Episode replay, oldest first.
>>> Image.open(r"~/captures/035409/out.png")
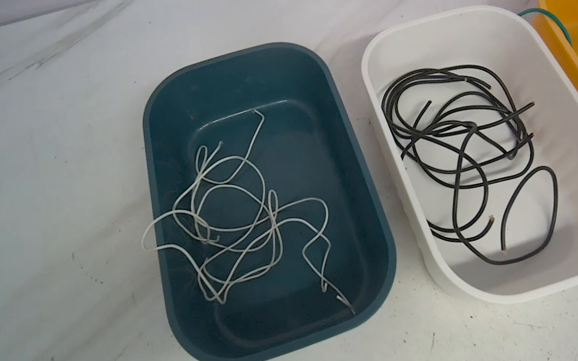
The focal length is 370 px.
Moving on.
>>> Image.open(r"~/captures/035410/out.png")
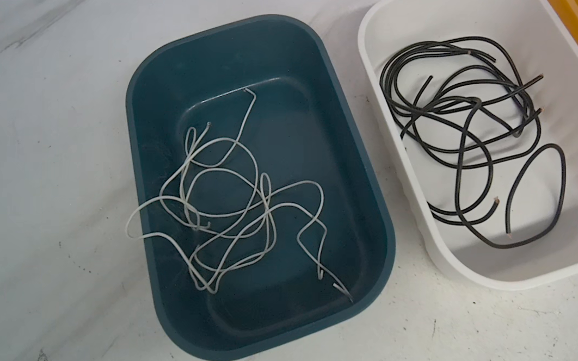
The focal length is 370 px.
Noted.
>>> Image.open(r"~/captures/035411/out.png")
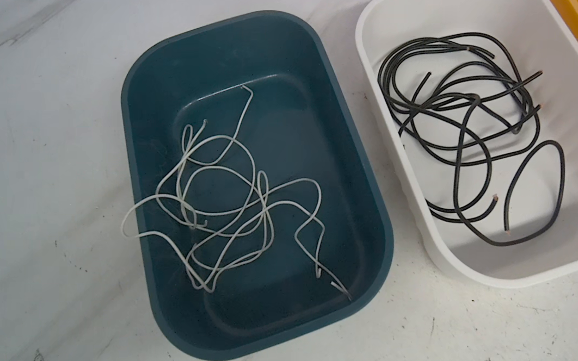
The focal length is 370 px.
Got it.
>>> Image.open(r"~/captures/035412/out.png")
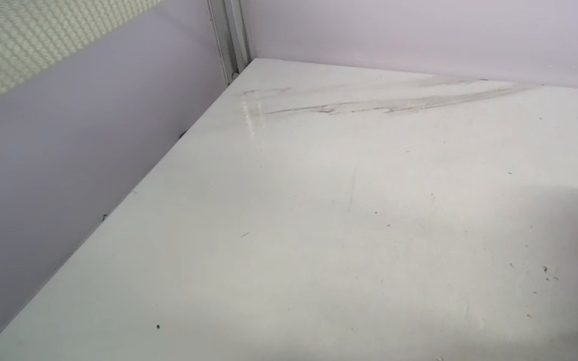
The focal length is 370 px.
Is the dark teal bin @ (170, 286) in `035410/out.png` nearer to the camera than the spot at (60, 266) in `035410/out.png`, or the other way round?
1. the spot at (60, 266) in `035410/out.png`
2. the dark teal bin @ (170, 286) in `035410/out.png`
2.
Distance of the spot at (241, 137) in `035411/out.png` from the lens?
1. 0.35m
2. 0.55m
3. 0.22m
1.
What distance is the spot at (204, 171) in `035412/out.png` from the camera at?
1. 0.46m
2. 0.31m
2.
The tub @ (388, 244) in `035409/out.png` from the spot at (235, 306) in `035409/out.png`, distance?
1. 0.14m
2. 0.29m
1.
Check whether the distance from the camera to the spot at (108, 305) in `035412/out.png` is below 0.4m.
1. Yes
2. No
1.
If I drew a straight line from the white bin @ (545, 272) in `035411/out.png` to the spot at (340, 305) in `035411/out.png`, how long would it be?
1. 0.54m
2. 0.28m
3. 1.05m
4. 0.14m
4.
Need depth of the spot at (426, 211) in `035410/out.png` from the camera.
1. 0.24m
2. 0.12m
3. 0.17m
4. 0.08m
1.
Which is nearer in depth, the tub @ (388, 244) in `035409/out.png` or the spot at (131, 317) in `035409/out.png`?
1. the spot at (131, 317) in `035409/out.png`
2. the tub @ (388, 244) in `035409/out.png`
2.
